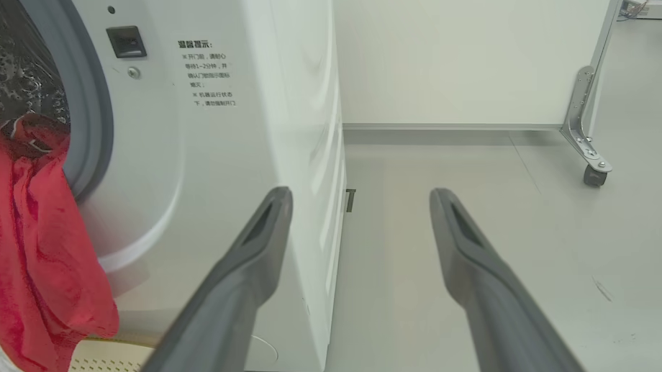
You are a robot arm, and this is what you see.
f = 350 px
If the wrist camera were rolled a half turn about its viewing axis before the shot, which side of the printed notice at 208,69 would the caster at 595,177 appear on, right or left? Left.
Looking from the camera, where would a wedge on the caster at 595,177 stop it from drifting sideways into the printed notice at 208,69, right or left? Left.
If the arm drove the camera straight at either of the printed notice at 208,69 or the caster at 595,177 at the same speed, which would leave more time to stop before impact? The caster.
